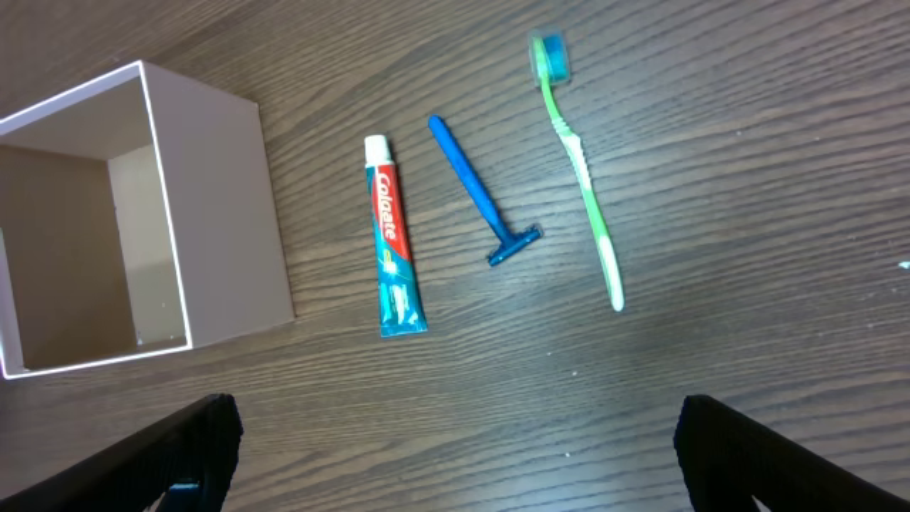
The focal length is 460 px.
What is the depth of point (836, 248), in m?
0.264
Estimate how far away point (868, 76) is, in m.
0.258
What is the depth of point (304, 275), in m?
0.378
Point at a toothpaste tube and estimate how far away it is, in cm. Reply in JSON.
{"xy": [391, 233], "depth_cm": 33.3}
